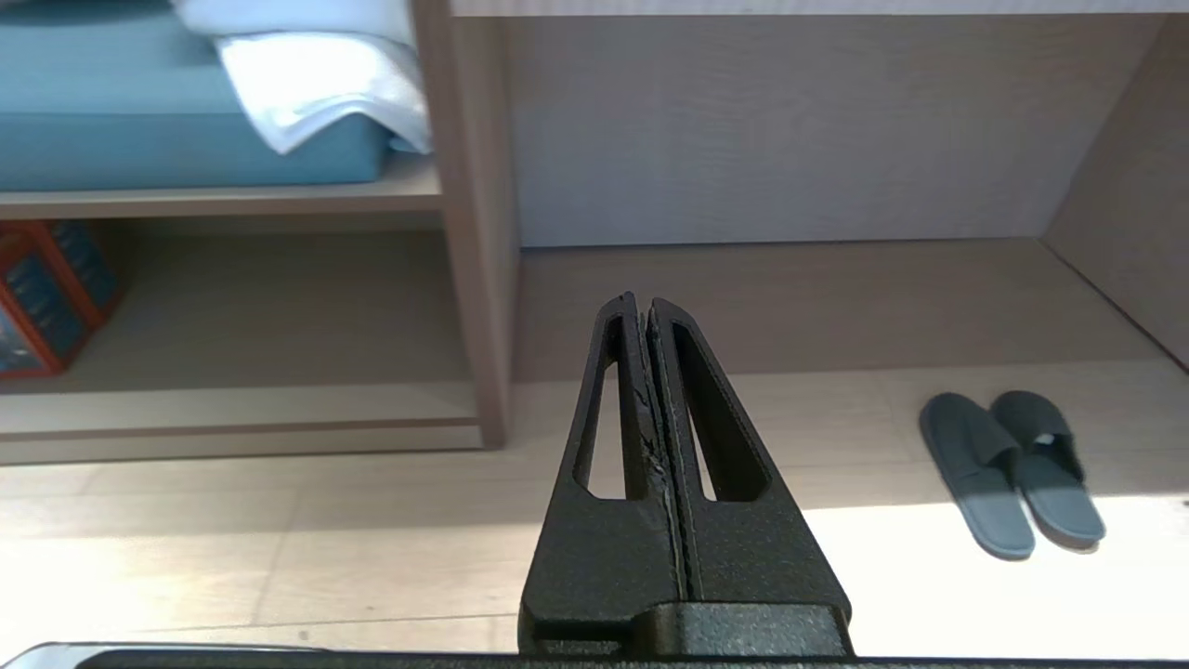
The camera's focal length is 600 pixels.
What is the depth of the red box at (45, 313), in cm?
89.5
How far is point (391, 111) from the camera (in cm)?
61.4
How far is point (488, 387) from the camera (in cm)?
82.0
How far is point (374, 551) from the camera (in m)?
0.79
